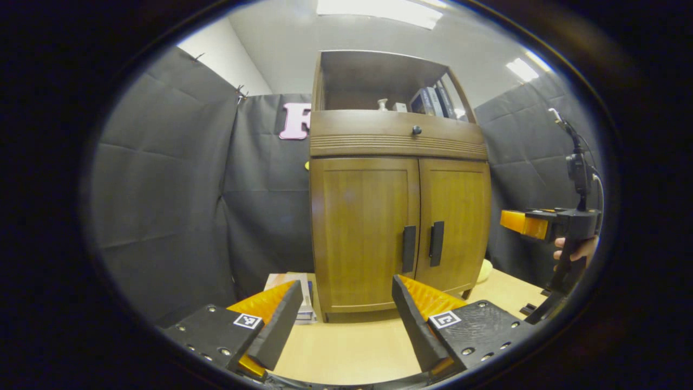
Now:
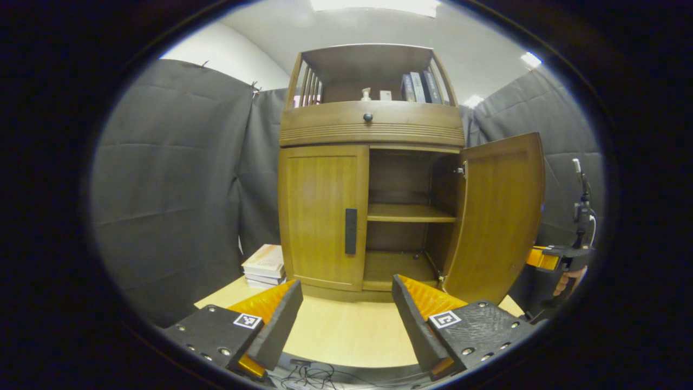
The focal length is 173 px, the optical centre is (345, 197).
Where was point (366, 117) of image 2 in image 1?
[415, 129]
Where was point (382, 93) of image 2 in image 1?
[398, 105]
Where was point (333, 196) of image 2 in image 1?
[385, 213]
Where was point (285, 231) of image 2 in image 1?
[321, 256]
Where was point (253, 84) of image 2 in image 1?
[239, 88]
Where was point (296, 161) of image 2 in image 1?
[336, 174]
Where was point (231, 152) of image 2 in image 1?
[216, 164]
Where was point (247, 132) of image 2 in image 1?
[232, 142]
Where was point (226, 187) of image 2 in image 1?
[210, 207]
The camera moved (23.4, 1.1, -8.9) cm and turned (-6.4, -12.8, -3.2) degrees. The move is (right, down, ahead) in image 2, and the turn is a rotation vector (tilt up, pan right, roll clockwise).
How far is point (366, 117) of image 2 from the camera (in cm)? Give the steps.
Same point in image 1: (415, 129)
Lens distortion: too large to triangulate
Depth by eye ≈ 42.7 cm
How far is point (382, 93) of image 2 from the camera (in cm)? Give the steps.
Same point in image 1: (398, 105)
Lens distortion: too large to triangulate
Depth by eye ≈ 62.3 cm
